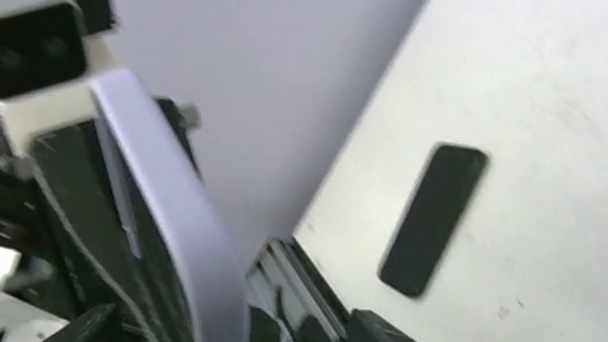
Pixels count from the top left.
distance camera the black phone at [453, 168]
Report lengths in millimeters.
~539 mm
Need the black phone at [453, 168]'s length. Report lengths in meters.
~0.147 m
